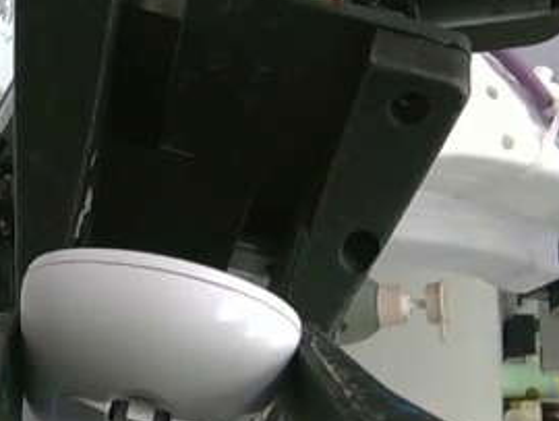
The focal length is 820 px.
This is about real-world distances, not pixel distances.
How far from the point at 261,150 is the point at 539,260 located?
0.303m

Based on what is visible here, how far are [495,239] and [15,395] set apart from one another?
1.178ft

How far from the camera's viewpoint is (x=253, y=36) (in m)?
0.177

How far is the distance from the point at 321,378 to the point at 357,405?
0.012 meters

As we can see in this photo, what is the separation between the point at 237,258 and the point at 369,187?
0.059 m

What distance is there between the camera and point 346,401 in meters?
0.103

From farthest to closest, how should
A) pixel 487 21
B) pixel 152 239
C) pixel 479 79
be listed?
1. pixel 479 79
2. pixel 487 21
3. pixel 152 239

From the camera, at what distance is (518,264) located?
0.462 metres

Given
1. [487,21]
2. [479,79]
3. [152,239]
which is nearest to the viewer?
[152,239]

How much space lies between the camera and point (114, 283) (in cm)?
12.1

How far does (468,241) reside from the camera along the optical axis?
1.472 ft

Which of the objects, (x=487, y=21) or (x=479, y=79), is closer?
(x=487, y=21)

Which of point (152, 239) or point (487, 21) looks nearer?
point (152, 239)

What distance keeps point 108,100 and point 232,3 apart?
0.038 meters

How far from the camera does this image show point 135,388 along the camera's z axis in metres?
0.124

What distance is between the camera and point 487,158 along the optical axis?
0.354 m

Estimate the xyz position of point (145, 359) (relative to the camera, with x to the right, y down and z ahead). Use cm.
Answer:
(-2.0, 2.3, 12.1)

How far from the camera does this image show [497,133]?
0.354 m

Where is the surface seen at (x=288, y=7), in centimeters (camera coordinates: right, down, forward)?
(0.1, -4.2, 17.1)

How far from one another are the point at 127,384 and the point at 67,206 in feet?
0.209

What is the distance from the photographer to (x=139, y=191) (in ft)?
0.676

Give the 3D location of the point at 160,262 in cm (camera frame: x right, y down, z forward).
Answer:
(-1.8, 0.8, 12.2)
